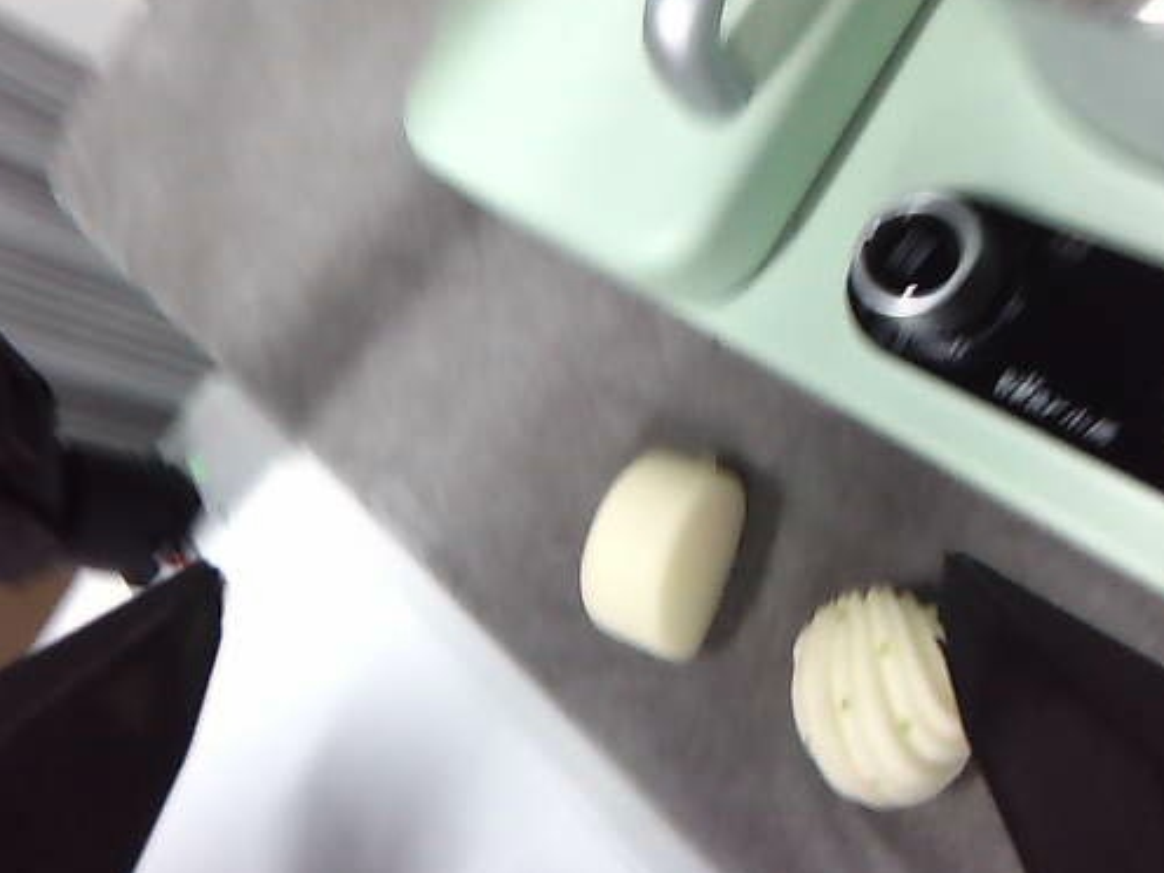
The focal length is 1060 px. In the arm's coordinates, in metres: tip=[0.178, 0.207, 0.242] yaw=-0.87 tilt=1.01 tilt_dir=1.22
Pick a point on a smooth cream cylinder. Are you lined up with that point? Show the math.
Smooth cream cylinder: pixel (660, 557)
Spot straight below the gripper: (1102, 748)
Offset right in the picture: about -0.106 m
Offset up in the picture: about 0.056 m
Picture right, in the arm's axes = (cos(yaw), sin(yaw)) = (cos(-0.87), sin(-0.87)) = (0.645, -0.764)
Picture up, in the arm's axes = (-sin(yaw), cos(yaw)) = (0.764, 0.645)
Move = offset right * picture right + offset up * picture up = -0.106 * (0.645, -0.764) + 0.056 * (0.764, 0.645) = (-0.026, 0.117) m
Goal = tip + move = (0.178, 0.207) + (-0.026, 0.117) = (0.152, 0.324) m
Distance to move = sqrt((-0.026)^2 + 0.117^2) = 0.120 m
Lined up (within 0.02 m)? 0.120 >= 0.02, so no
